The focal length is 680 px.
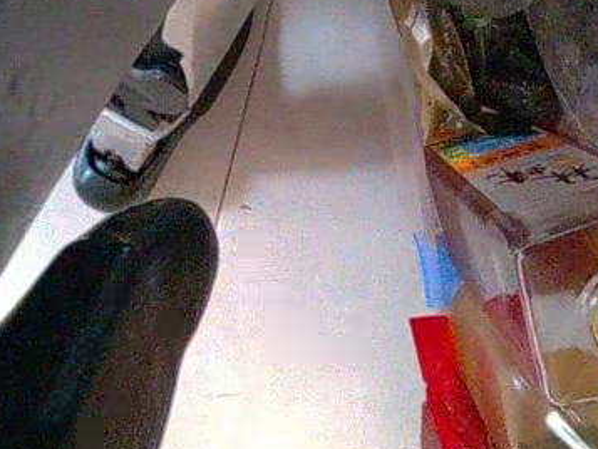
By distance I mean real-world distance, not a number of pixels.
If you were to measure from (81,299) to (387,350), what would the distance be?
0.561 m

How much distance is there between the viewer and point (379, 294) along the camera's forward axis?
23.90 inches

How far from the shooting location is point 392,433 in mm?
627

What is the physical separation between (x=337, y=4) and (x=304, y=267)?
229 millimetres

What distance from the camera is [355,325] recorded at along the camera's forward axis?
23.96 inches

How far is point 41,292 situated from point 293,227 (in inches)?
20.64

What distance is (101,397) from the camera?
6.6 cm

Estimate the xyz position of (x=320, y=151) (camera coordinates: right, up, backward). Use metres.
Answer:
(0.019, 0.064, -0.586)

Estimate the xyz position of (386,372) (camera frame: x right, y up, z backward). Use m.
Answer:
(0.078, -0.131, -0.616)

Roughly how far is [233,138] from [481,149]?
1.098ft

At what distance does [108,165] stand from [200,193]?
81 millimetres

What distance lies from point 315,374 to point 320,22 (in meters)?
0.307

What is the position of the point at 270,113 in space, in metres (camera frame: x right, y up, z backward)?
(-0.024, 0.096, -0.577)

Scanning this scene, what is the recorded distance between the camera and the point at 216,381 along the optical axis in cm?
61.3

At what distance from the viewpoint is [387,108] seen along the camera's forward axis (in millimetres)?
583

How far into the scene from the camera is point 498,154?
0.853ft

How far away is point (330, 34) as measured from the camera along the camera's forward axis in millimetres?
566

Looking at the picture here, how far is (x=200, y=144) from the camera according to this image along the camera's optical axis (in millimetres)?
579
